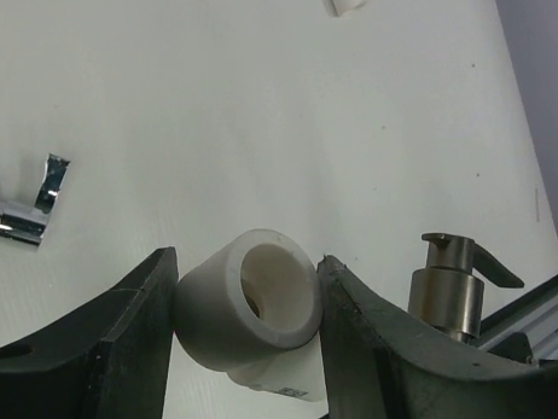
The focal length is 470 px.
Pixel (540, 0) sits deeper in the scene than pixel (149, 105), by 32.5 cm.
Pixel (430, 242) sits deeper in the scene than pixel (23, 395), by 16.3 cm.
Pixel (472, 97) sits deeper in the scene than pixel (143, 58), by 25.8 cm.
